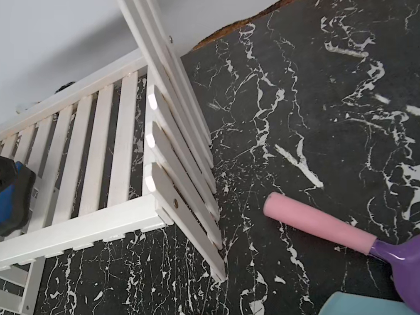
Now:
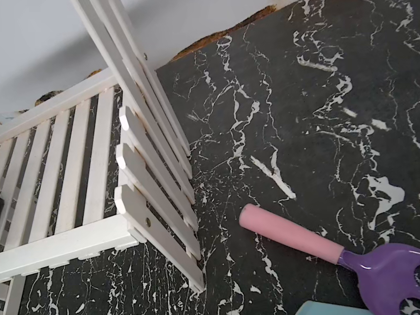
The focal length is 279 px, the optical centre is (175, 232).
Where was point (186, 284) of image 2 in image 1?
[207, 273]
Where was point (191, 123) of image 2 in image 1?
[212, 112]
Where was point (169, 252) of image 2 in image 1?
[194, 237]
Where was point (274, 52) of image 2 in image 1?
[300, 38]
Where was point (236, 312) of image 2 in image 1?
[259, 303]
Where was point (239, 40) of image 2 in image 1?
[263, 27]
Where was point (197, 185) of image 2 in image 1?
[219, 174]
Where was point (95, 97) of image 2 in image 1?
[119, 81]
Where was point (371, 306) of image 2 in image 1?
[406, 298]
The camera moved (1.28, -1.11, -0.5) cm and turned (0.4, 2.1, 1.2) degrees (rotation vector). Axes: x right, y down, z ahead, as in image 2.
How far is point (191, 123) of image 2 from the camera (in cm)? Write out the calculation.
Match in image 1: (212, 112)
Lens distortion: small, but non-square pixels can throw off triangulation
Estimated depth ≈ 43.0 cm
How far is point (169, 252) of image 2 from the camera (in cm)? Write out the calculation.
Match in image 1: (194, 237)
Lens distortion: small
Without the rotation = (194, 237) rotated by (-0.4, -2.1, -1.2) degrees = (184, 239)
Parallax in x = 184 − 169 = 15 px
Pixels from centre = 184 − 175 = 9 px
Depth = (focal length × move right − pixels from centre × move ahead) / parallax = (279 × 1.28 − 9 × (-0.5)) / 15 = (357.12 − (-4.5)) / 15 = 361.62 / 15 = 24.1 cm
